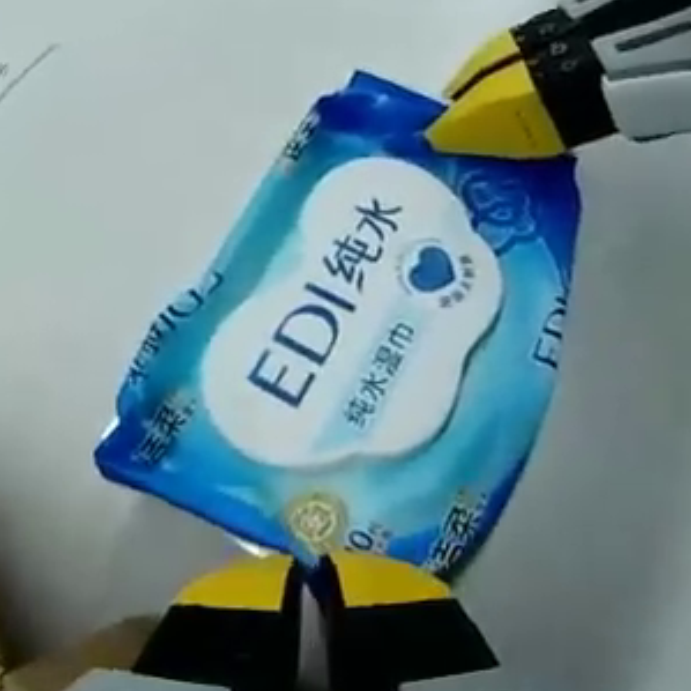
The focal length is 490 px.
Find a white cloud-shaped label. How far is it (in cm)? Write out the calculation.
Pixel: (340, 359)
Endpoints: (274, 271), (457, 397)
Apparent size = √((457 − 274)² + (397 − 271)²) = 222 px
Physical size ≈ 6.7 cm
Depth = focal length × physical size ÷ apparent size = 490 × 6.7 ÷ 222 = 14.8 cm
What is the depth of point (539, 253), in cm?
14.8
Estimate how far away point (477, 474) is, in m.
0.129
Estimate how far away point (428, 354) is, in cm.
13.8
